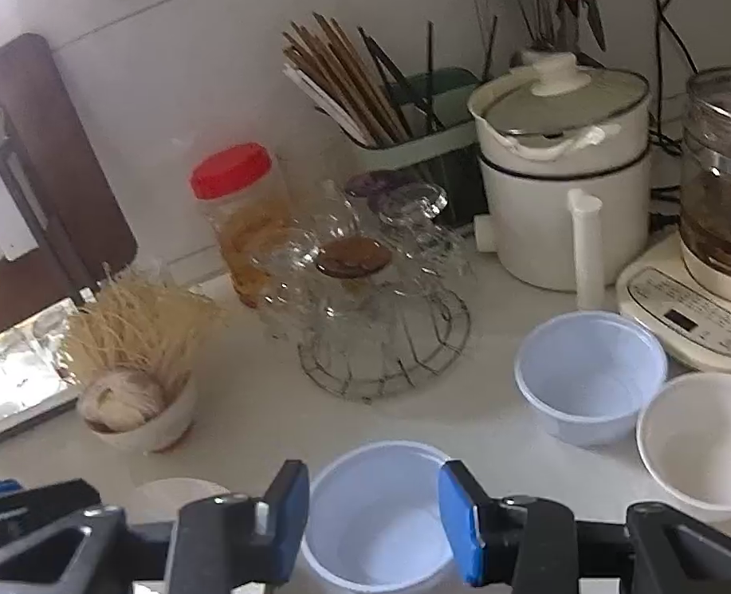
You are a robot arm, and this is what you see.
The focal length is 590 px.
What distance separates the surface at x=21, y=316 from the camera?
603 mm

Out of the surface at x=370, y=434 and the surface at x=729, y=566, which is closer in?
the surface at x=729, y=566

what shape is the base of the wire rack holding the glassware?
the base of the wire rack is round.

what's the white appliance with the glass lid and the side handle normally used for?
it's a pot normally used for cooking or heating food.

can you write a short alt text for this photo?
a robot gripper reaches over a cluttered white kitchen counter with bowls, a jar, glassware and a lidded pot.

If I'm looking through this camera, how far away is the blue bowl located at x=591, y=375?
467 mm

